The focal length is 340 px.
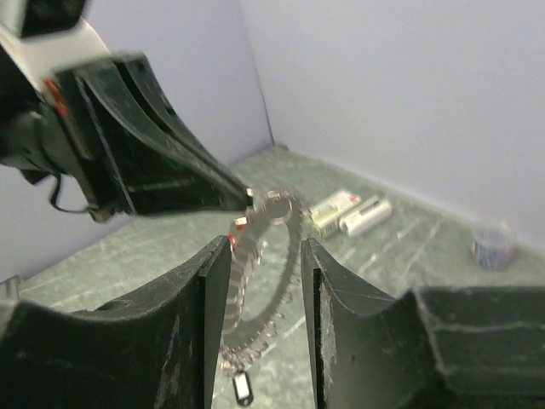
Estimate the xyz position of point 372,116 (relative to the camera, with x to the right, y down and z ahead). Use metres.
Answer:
(0.190, -0.174, 0.677)

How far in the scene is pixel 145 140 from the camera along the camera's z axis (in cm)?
19.8

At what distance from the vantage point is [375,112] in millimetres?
668

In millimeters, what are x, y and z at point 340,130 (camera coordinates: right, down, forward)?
(142, -165, 776)

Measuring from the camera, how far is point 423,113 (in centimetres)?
58.5

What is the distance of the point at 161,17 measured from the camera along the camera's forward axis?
713mm

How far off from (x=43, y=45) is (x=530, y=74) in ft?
1.74

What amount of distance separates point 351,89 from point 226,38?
353mm

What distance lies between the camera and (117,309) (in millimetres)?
69

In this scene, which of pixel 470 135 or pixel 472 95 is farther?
pixel 470 135

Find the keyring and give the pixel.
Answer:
[289, 256]

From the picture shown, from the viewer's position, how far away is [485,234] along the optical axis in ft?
1.66

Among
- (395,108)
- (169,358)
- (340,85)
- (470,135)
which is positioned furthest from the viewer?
(340,85)

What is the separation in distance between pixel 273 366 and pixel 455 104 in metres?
0.48

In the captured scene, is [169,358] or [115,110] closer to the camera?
[169,358]

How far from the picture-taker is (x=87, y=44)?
0.669 ft

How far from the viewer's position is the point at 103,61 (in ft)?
0.65

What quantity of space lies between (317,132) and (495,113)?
1.377 feet
